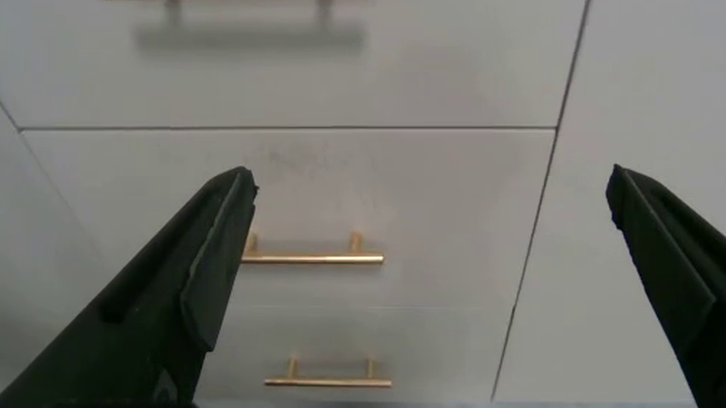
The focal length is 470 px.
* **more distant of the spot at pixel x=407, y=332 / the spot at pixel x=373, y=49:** The spot at pixel x=407, y=332.
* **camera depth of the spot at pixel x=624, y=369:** 0.605 meters.
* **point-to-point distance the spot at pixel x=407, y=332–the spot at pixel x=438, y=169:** 0.250 meters.
